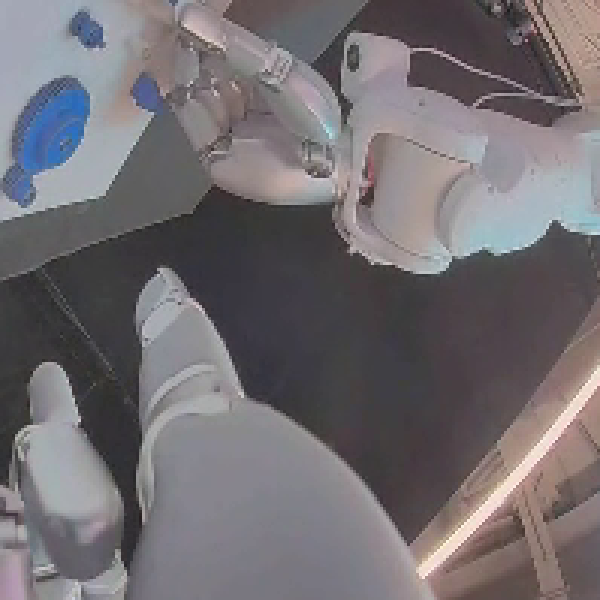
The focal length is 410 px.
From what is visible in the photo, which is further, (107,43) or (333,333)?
(333,333)

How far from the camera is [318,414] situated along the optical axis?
1101mm

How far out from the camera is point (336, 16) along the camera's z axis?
608 mm

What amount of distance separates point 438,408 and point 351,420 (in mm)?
291

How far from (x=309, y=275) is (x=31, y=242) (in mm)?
790

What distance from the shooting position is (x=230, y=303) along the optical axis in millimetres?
1021

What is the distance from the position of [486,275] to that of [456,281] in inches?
4.55

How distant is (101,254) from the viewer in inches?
33.57

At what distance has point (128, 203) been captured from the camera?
497 mm

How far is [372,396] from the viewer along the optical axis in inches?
45.27

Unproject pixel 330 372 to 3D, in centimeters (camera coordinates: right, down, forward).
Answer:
(8.3, 15.2, 111.1)

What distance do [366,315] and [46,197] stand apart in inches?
36.14

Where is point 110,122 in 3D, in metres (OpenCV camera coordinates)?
(-0.151, -0.131, 0.322)

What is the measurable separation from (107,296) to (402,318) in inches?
30.72

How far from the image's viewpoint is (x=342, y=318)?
1.114 meters

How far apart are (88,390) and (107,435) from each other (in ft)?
0.290

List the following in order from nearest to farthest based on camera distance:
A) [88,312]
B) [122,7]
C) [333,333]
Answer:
[122,7], [88,312], [333,333]

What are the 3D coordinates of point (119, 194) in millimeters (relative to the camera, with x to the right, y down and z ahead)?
(-204, -109, 453)

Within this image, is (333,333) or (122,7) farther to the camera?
(333,333)

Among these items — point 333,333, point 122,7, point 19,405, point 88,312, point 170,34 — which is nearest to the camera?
point 122,7

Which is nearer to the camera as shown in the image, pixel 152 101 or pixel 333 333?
pixel 152 101

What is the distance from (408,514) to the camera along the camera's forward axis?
1.204 metres

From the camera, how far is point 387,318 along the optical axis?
3.782 ft
